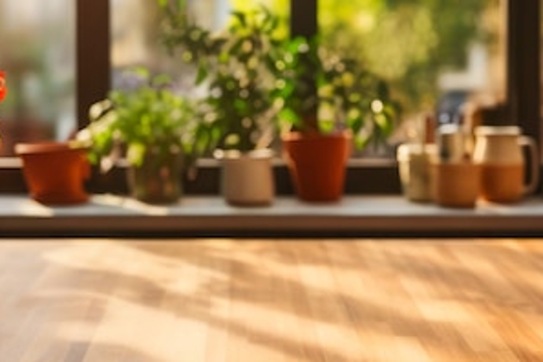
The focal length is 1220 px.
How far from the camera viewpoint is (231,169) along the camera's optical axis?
3.39 meters

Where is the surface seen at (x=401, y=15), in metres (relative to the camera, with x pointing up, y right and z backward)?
(1.64, 1.29, -12.10)

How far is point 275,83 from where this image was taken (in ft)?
11.8

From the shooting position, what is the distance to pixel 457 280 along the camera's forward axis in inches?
76.8

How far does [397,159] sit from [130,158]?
834mm

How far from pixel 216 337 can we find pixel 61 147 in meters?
1.97

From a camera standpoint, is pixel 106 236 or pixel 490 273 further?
pixel 106 236

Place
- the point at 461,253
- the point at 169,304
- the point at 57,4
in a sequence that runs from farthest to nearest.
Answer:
1. the point at 57,4
2. the point at 461,253
3. the point at 169,304

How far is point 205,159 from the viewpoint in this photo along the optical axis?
3793mm

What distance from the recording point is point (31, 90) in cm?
945

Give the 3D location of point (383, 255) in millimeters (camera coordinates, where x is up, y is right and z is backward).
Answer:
(-136, 205, -2241)

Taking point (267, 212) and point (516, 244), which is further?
point (267, 212)

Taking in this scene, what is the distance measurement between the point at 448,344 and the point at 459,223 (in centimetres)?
171

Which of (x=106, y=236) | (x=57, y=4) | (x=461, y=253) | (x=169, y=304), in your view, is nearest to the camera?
(x=169, y=304)

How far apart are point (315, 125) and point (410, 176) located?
12.6 inches

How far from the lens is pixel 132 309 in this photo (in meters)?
1.71

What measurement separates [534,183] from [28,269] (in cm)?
188

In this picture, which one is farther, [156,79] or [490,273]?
[156,79]

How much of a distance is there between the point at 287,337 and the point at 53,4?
9564mm

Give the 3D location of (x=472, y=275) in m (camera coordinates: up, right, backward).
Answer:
(-0.15, 0.33, -2.01)

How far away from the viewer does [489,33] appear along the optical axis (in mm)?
12091

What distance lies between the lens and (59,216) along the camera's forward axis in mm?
3167

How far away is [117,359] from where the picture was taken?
140 centimetres
